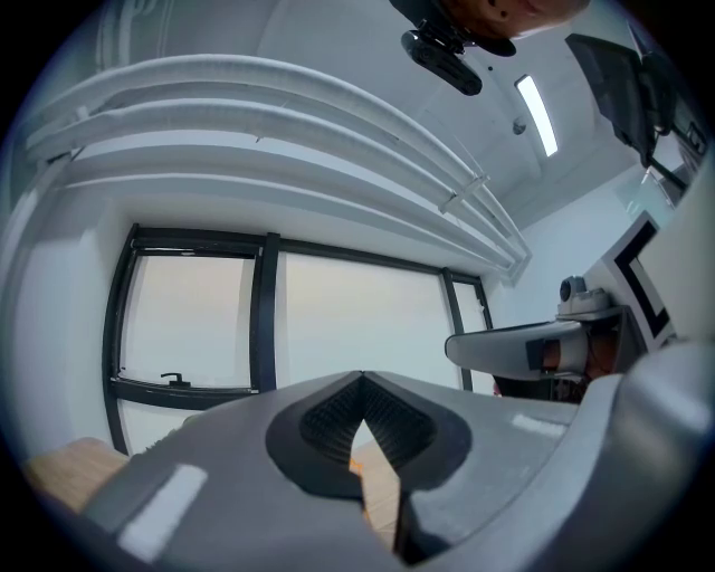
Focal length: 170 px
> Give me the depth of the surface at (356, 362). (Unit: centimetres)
About 97.0 cm from the camera.
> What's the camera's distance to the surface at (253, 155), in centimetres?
Somewhere near 61.7 cm.
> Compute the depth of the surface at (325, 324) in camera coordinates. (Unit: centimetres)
Maybe 96.2 cm.
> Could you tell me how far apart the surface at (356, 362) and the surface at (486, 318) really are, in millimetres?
The distance is about 1923 mm.
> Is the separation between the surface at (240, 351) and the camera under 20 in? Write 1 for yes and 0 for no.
0
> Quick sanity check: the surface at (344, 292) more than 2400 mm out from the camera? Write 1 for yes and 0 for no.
0
